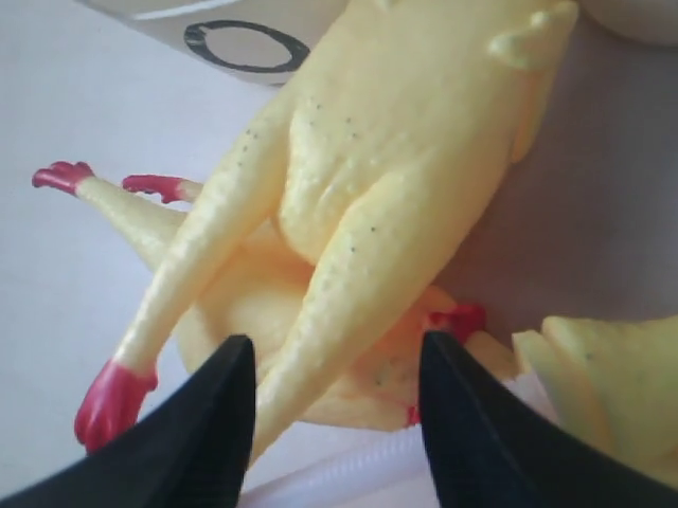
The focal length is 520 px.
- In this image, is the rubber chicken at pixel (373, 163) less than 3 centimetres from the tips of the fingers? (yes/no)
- no
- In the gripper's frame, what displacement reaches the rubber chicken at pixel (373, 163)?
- right: 1.0 centimetres, up: 3.9 centimetres, forward: 4.8 centimetres
